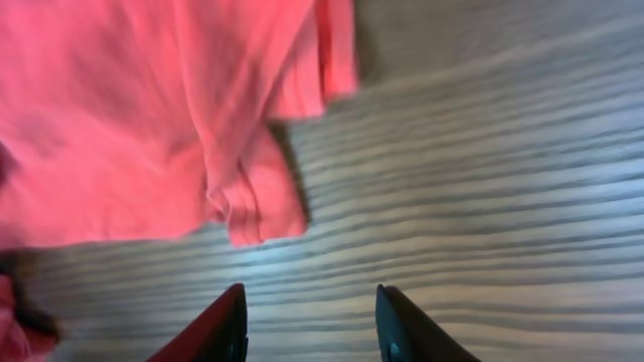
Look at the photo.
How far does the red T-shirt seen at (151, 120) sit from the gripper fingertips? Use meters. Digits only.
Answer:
0.109
